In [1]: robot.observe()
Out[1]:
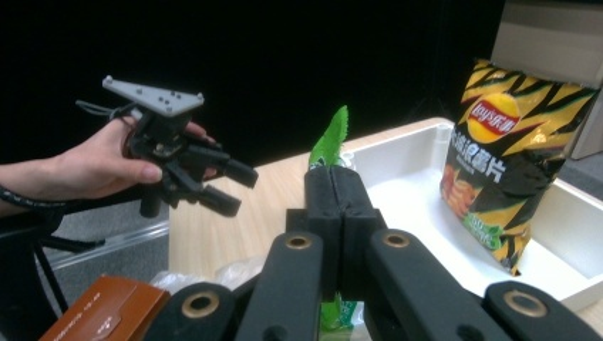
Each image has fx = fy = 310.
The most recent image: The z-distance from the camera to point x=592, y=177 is 4.6 ft.
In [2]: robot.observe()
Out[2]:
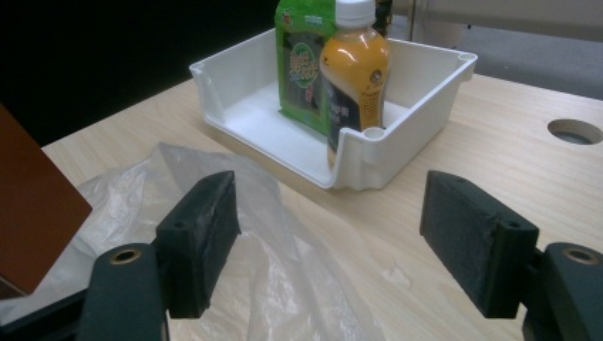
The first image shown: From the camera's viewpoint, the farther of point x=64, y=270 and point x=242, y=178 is point x=64, y=270.
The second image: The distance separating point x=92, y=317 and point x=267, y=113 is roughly 1.4 ft.
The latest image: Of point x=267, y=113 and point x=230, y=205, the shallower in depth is point x=230, y=205.
